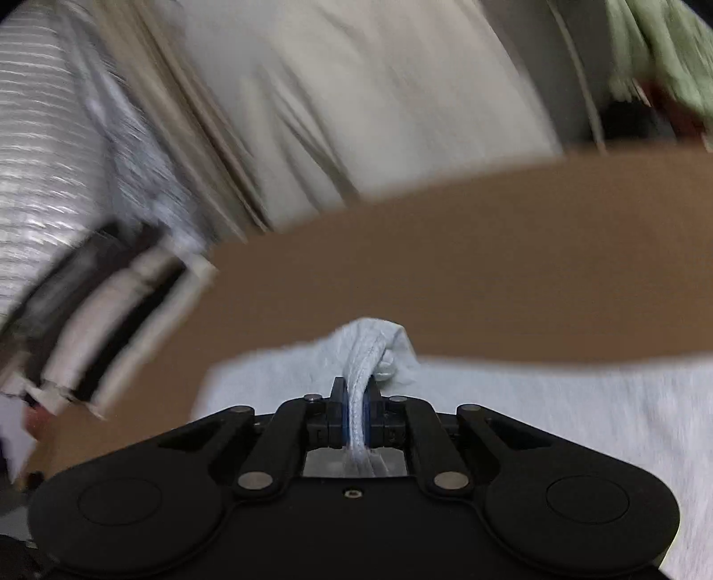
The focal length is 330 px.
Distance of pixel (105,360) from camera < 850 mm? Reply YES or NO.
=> YES.
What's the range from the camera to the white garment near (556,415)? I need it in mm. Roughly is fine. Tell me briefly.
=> The depth is 155 mm.
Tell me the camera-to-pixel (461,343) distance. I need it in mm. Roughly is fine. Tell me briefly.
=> Depth: 238 mm.
